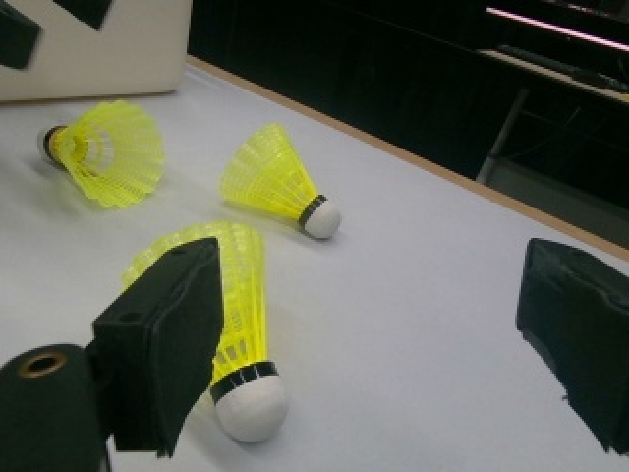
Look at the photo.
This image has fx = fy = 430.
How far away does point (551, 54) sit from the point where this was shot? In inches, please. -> 55.2 in
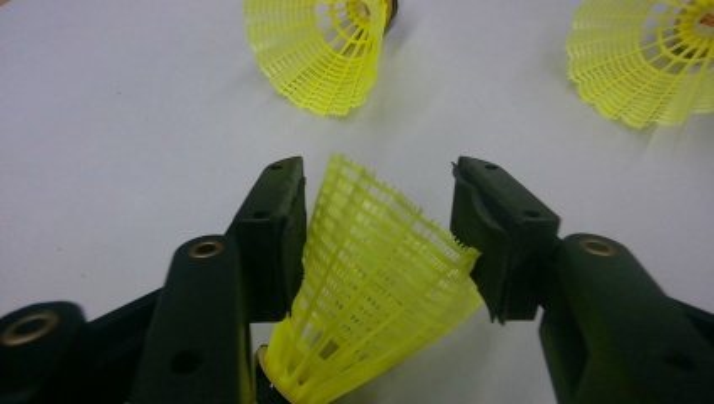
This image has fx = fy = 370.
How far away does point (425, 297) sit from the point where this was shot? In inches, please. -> 3.6 in
